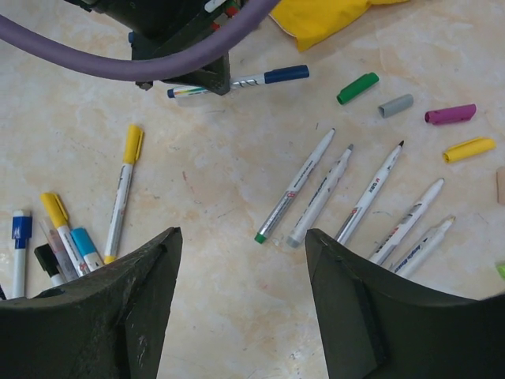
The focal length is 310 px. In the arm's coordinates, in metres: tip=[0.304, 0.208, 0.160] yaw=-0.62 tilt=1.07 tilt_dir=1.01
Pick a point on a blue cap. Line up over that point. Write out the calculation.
Blue cap: pixel (80, 234)
Spot straight below the gripper: (261, 244)
Offset right in the image ~ -0.181 m
Offset up in the image ~ 0.007 m
Image right, in the arm's axes = (cos(yaw), sin(yaw)) = (cos(-0.62), sin(-0.62)) = (0.814, -0.581)
Image up, in the arm's axes = (-sin(yaw), cos(yaw)) = (0.581, 0.814)
Move = offset right * image right + offset up * image up = -0.181 * (0.814, -0.581) + 0.007 * (0.581, 0.814) = (-0.143, 0.111) m
Target = tip + move = (0.304, 0.208) + (-0.143, 0.111) = (0.161, 0.319) m
Distance to move = sqrt((-0.143)**2 + 0.111**2) = 0.181 m
Lined up already (within 0.02 m)? 0.181 >= 0.02, so no
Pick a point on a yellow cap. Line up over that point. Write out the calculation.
Yellow cap: pixel (136, 133)
Spot straight below the gripper: (261, 244)
Offset right in the image ~ -0.129 m
Offset up in the image ~ 0.110 m
Image right, in the arm's axes = (cos(yaw), sin(yaw)) = (cos(-0.62), sin(-0.62)) = (0.814, -0.581)
Image up, in the arm's axes = (-sin(yaw), cos(yaw)) = (0.581, 0.814)
Move = offset right * image right + offset up * image up = -0.129 * (0.814, -0.581) + 0.110 * (0.581, 0.814) = (-0.041, 0.164) m
Target = tip + move = (0.304, 0.208) + (-0.041, 0.164) = (0.263, 0.372) m
Distance to move = sqrt((-0.041)**2 + 0.164**2) = 0.169 m
Lined up already (within 0.02 m)? 0.169 >= 0.02, so no
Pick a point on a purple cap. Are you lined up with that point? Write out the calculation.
Purple cap: pixel (458, 114)
Spot straight below the gripper: (261, 244)
Offset right in the image ~ 0.183 m
Offset up in the image ~ 0.117 m
Image right, in the arm's axes = (cos(yaw), sin(yaw)) = (cos(-0.62), sin(-0.62)) = (0.814, -0.581)
Image up, in the arm's axes = (-sin(yaw), cos(yaw)) = (0.581, 0.814)
Move = offset right * image right + offset up * image up = 0.183 * (0.814, -0.581) + 0.117 * (0.581, 0.814) = (0.217, -0.011) m
Target = tip + move = (0.304, 0.208) + (0.217, -0.011) = (0.521, 0.197) m
Distance to move = sqrt(0.217**2 + (-0.011)**2) = 0.217 m
Lined up (within 0.02 m)? 0.217 >= 0.02, so no
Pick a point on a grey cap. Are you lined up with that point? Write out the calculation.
Grey cap: pixel (393, 106)
Spot straight below the gripper: (261, 244)
Offset right in the image ~ 0.125 m
Offset up in the image ~ 0.127 m
Image right, in the arm's axes = (cos(yaw), sin(yaw)) = (cos(-0.62), sin(-0.62)) = (0.814, -0.581)
Image up, in the arm's axes = (-sin(yaw), cos(yaw)) = (0.581, 0.814)
Move = offset right * image right + offset up * image up = 0.125 * (0.814, -0.581) + 0.127 * (0.581, 0.814) = (0.176, 0.031) m
Target = tip + move = (0.304, 0.208) + (0.176, 0.031) = (0.480, 0.239) m
Distance to move = sqrt(0.176**2 + 0.031**2) = 0.179 m
Lined up (within 0.02 m)? 0.179 >= 0.02, so no
